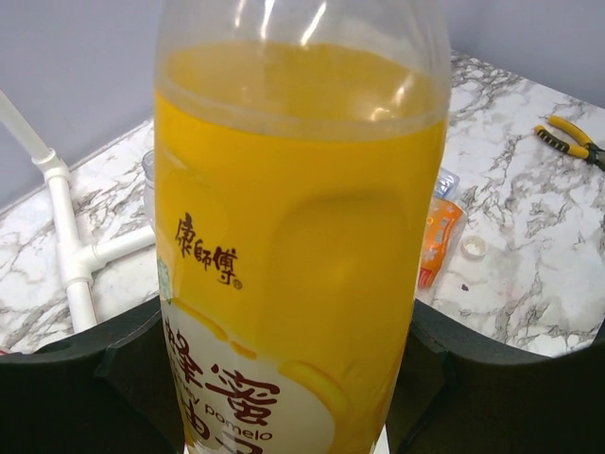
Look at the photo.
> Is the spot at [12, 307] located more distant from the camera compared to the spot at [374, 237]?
yes
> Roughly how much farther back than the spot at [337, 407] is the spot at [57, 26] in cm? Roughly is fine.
41 cm
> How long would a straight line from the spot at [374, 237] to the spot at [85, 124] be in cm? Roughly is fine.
65 cm
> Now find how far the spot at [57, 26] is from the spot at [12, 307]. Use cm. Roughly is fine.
37 cm
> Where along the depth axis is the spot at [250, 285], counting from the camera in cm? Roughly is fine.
6 cm
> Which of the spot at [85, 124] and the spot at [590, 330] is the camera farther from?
the spot at [85, 124]
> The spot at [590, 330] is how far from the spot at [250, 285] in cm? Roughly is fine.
50 cm
